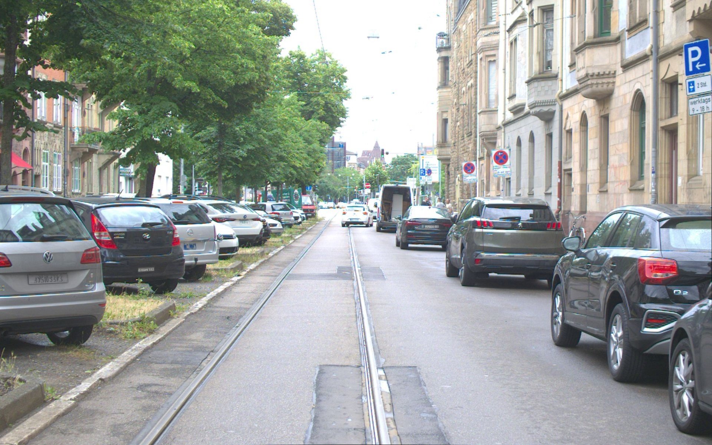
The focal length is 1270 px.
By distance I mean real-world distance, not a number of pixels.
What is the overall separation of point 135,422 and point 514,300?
38.0 feet

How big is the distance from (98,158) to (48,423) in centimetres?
6991

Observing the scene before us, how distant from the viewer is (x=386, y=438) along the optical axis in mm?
8095

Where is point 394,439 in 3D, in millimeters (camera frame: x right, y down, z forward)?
(259, 1412, 8151)

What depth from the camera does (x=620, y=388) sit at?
1048cm

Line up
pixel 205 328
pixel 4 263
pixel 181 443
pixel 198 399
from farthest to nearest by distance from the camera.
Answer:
pixel 205 328 > pixel 4 263 > pixel 198 399 > pixel 181 443

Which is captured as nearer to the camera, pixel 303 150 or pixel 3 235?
pixel 3 235

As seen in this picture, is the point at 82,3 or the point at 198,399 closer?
the point at 198,399

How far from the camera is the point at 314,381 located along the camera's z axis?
10.5m

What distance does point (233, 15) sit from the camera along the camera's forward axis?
27150mm

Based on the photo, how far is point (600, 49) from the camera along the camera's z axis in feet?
104

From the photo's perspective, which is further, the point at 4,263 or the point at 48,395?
the point at 4,263

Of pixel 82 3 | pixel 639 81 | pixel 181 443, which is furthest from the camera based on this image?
pixel 639 81

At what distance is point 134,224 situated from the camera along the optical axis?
61.9 ft

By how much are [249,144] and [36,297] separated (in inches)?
1310

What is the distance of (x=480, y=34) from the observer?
66911 millimetres

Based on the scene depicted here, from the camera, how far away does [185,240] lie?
19.5 meters

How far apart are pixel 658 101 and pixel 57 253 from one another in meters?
19.0

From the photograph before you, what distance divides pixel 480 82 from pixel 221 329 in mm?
52747

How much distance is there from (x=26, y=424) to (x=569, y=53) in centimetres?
3349

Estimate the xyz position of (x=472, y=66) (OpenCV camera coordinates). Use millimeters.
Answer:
(6609, -8355, 70708)

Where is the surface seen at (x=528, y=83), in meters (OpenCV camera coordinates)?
(6.47, -4.96, 47.06)

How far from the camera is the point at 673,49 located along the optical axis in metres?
26.5
